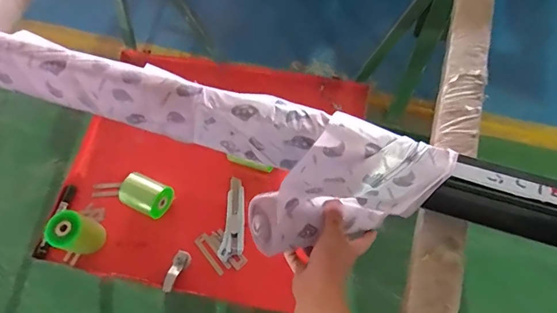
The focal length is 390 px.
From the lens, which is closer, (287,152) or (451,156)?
(451,156)

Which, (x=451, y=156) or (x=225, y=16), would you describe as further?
(x=225, y=16)

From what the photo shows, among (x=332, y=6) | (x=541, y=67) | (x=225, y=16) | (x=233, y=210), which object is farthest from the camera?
(x=225, y=16)

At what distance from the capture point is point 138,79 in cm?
46.0

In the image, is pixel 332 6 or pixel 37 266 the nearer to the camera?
pixel 37 266

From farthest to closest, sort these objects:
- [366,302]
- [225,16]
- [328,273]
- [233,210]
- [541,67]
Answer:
[225,16] > [541,67] > [366,302] > [233,210] > [328,273]

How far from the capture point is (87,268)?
0.71 meters

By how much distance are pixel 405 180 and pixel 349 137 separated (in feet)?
0.27

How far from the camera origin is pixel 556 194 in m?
0.39

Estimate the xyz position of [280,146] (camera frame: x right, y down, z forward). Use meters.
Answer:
(0.002, -0.012, 0.450)

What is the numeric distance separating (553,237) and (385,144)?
217mm

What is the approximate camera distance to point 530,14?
1.78 meters

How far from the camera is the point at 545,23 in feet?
5.61

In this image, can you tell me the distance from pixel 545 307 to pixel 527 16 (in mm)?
1292

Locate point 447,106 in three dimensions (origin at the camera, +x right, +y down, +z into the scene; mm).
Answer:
(237, -70, 541)

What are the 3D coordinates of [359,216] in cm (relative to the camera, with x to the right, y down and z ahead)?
(11.7, 8.7, 56.1)

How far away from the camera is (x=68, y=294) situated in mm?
1335

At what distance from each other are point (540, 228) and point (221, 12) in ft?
6.62

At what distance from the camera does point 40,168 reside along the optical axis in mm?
1765

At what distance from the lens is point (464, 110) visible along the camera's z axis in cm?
53.5

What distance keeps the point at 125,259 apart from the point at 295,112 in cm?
47.6

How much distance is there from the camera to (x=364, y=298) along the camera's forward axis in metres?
1.30

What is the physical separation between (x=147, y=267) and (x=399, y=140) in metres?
0.53
